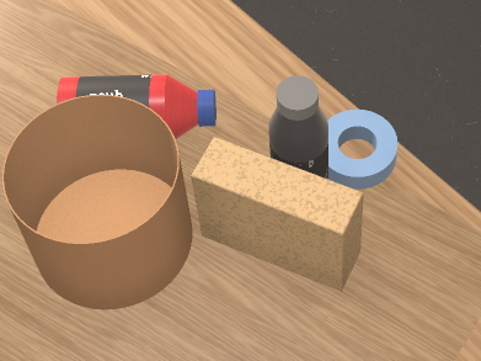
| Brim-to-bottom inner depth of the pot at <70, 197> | 10.3 centimetres |
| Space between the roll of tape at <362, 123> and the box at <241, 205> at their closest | 4.9 centimetres |
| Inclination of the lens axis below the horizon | 59 degrees |
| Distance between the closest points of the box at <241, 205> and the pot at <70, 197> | 0.7 centimetres |
